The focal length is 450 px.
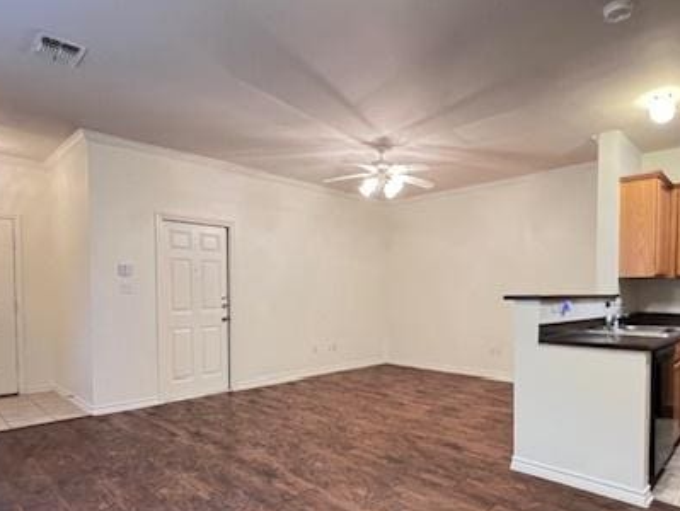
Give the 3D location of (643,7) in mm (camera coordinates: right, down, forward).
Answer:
(1638, -1313, 2456)

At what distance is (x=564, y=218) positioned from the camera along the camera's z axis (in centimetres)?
549

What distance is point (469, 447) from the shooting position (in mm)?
3423

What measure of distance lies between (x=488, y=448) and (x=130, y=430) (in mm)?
3159

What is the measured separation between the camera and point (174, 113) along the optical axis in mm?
4264

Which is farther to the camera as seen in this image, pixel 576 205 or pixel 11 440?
pixel 576 205

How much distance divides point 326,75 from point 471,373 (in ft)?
15.2

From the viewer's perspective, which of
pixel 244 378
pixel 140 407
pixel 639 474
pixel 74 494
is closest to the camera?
pixel 639 474

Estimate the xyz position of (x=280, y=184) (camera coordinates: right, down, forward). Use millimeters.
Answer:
(-765, -909, 6430)

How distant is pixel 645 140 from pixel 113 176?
17.5 ft

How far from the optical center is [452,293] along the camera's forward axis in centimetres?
672

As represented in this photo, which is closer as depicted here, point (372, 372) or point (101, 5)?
point (101, 5)

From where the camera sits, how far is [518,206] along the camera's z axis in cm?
600

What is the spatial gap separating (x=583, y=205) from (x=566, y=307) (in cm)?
259

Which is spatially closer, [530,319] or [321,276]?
[530,319]

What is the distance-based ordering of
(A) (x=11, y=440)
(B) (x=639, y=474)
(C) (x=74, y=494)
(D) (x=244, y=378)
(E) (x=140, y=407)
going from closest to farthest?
1. (B) (x=639, y=474)
2. (C) (x=74, y=494)
3. (A) (x=11, y=440)
4. (E) (x=140, y=407)
5. (D) (x=244, y=378)

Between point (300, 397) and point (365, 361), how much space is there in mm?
2214

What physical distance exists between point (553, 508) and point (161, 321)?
4.31 m

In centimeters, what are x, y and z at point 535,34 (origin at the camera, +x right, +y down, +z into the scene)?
(117, -128, 275)

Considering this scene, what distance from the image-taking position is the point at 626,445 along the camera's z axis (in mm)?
2479

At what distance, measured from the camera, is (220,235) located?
5.82m

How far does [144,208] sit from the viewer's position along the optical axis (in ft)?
16.9

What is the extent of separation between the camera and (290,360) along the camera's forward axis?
20.8 feet
